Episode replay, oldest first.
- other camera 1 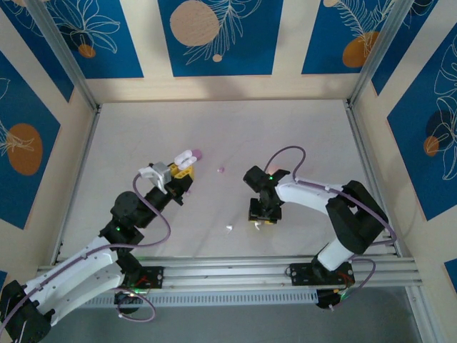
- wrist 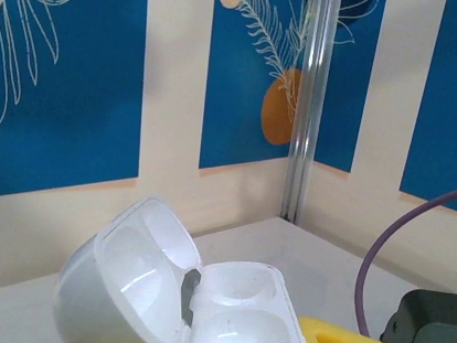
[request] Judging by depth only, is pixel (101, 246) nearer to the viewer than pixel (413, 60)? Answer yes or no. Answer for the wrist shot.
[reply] Yes
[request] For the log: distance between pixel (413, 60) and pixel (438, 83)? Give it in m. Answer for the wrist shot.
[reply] 0.065 meters
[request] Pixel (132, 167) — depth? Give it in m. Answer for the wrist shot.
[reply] 0.709 meters
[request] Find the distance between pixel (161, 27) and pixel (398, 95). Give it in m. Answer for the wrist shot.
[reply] 0.446 meters
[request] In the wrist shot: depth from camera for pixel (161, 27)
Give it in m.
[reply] 0.672 meters
